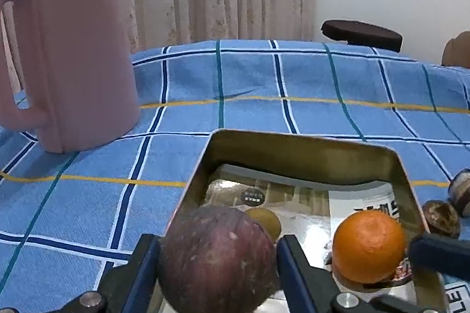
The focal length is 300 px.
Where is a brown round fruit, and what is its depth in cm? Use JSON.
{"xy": [216, 259], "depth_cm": 9.7}
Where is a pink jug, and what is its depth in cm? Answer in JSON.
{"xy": [72, 45], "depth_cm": 25.1}
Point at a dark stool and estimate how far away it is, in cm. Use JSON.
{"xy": [360, 34], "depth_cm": 174.5}
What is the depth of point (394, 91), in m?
0.36
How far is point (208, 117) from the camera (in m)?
0.35
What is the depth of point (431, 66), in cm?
35.7
